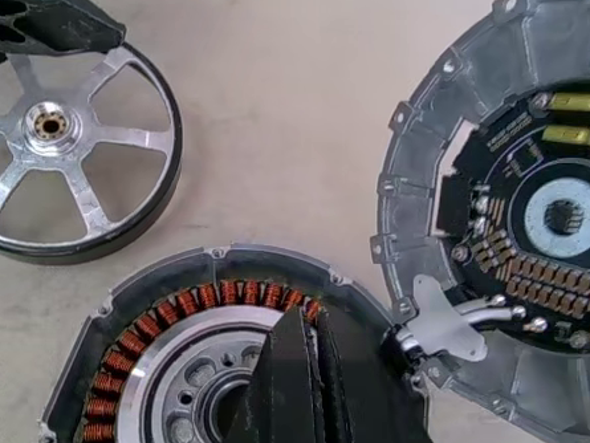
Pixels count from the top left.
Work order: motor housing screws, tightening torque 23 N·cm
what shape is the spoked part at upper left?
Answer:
round, like a wheel
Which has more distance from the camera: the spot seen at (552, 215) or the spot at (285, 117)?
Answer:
The spot at (285, 117)
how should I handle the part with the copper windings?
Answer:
Hold it by the outer housing and keep tools and fingers off the copper windings.
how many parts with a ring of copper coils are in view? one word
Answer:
One
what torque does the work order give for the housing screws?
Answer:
The work order gives 23 N·cm for the housing screws.
